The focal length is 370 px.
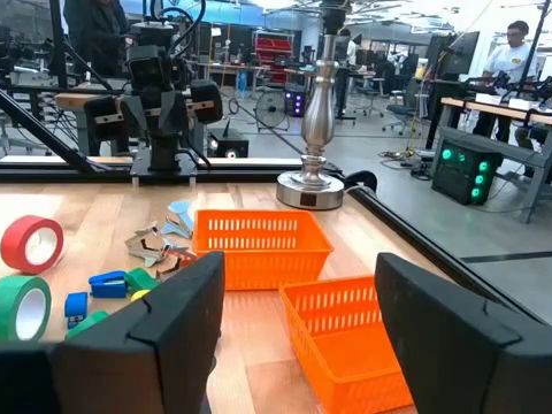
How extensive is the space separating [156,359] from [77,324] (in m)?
0.335

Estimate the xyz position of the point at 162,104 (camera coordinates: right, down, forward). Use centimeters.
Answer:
(-16.1, -14.6, 52.6)

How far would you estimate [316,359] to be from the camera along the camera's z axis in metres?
0.268

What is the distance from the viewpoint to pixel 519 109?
265.7 cm

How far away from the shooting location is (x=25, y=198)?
1.981 ft

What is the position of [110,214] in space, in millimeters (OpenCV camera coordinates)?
(-257, 12, 574)

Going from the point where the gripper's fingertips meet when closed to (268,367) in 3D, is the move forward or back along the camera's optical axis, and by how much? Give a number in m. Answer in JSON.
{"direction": "forward", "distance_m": 0.209}

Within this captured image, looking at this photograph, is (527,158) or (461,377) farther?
(527,158)

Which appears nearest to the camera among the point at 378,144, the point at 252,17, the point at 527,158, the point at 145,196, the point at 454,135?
the point at 145,196

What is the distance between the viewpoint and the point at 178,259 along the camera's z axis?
17.81 inches

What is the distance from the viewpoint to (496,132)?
357.3 cm

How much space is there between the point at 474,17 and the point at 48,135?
4069 millimetres

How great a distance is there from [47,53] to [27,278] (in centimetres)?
203.1

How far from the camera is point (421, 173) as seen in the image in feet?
12.773

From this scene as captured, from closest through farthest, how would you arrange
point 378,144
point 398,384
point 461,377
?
point 461,377 → point 398,384 → point 378,144

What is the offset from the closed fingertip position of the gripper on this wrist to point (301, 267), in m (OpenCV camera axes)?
(0.019, 0.048, 0.302)

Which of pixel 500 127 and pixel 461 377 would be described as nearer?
pixel 461 377

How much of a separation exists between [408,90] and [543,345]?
485.3 cm

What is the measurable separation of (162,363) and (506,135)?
4.127 meters

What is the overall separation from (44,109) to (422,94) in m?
3.726

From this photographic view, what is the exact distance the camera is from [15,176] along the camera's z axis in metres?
0.661

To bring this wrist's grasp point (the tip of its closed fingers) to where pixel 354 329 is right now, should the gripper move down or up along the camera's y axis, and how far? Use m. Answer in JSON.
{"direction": "down", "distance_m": 0.101}

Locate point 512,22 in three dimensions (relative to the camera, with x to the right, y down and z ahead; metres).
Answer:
(2.073, -1.619, 3.271)

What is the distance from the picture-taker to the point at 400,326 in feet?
0.296

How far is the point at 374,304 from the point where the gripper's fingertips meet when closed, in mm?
281

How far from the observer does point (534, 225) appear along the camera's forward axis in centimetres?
292.9

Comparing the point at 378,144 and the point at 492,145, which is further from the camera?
the point at 378,144
